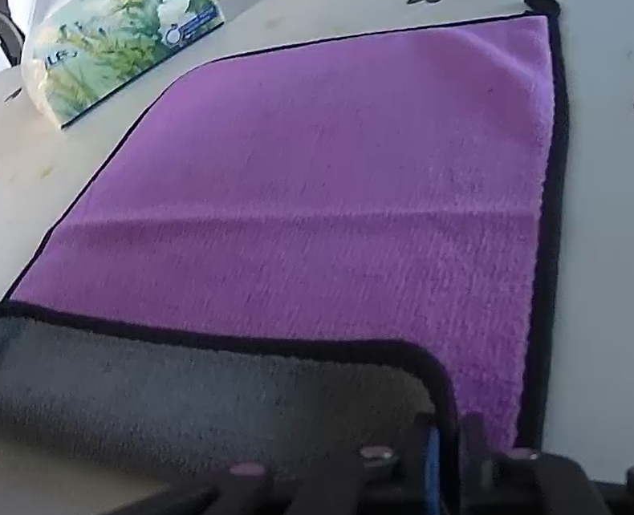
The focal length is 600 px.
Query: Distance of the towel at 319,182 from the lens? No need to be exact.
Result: Depth: 28 cm.
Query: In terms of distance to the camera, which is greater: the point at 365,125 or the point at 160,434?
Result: The point at 365,125 is farther.
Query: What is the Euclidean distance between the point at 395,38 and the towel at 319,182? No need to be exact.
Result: ~14 cm
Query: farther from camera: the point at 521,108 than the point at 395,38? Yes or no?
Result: No.
